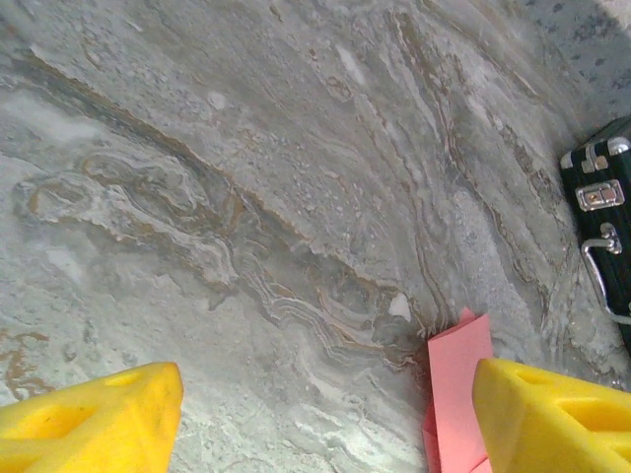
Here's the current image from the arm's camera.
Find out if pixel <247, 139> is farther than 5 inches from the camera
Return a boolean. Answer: True
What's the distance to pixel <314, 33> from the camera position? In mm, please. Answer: Approx. 269 millimetres
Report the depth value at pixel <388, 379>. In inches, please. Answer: Approx. 10.1 inches
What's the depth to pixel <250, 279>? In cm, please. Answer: Approx. 21.4 centimetres
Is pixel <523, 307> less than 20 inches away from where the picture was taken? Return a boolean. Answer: True
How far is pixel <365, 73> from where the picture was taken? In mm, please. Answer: Approx. 292 millimetres
